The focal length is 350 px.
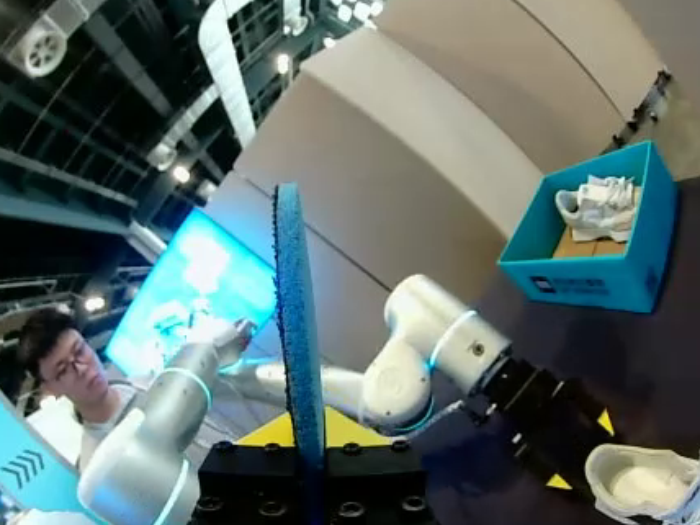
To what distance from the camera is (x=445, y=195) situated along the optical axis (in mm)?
1754

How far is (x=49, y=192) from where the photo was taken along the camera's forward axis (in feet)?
15.145

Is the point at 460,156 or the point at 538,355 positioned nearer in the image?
the point at 538,355

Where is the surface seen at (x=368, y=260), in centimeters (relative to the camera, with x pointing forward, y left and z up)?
(197.4, -10.8, 1.0)

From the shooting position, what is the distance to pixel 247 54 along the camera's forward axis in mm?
6149

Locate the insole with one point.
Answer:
(295, 355)

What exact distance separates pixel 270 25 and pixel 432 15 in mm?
5738

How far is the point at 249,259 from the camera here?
1.648 metres

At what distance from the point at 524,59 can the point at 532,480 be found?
2289mm

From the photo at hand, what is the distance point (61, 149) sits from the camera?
430.5 centimetres

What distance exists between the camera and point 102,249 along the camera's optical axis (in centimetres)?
652.6

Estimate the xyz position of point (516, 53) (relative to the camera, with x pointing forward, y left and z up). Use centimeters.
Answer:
(174.2, -110.3, 135.3)

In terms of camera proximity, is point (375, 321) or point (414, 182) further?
point (375, 321)

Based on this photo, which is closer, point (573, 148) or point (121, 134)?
point (573, 148)

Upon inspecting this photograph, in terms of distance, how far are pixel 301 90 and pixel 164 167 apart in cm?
610.1

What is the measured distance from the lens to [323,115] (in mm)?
1689

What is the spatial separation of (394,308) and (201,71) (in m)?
7.145

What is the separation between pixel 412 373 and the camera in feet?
1.364
